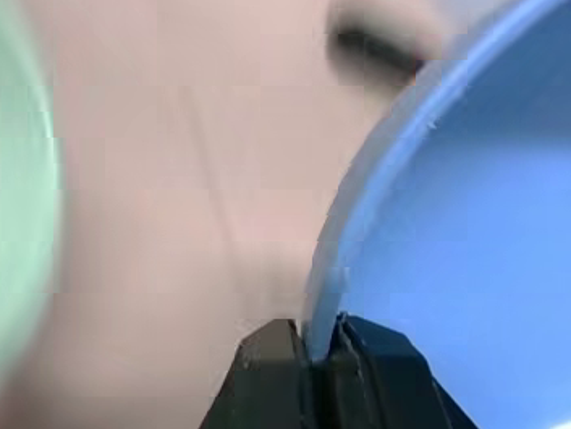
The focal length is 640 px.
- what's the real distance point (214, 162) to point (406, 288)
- 0.205 meters.
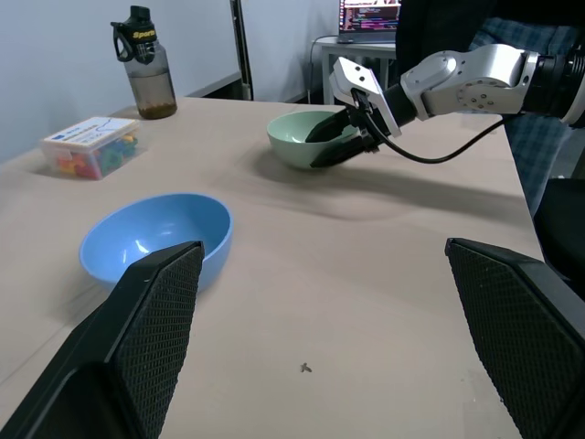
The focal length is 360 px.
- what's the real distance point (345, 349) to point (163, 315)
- 0.225 meters.
